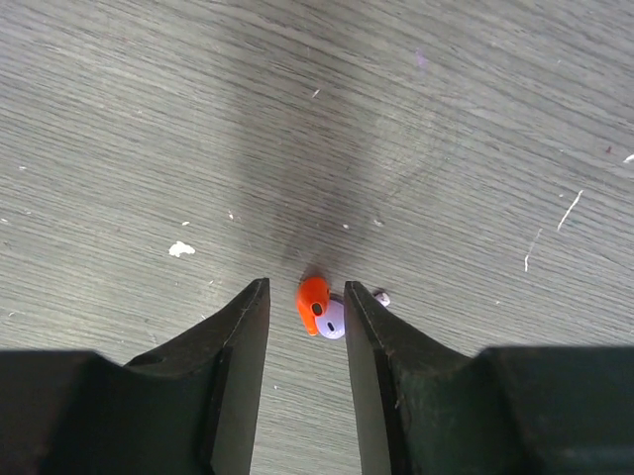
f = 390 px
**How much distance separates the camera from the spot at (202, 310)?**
The camera is 17.6 cm from the spot at (202, 310).

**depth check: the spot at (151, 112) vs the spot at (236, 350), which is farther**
The spot at (151, 112).

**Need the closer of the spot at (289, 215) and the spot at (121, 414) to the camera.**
The spot at (121, 414) is the nearer one.

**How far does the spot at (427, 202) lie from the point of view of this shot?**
Estimated at 14.6 cm.

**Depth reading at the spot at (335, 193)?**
Its depth is about 14.5 cm.

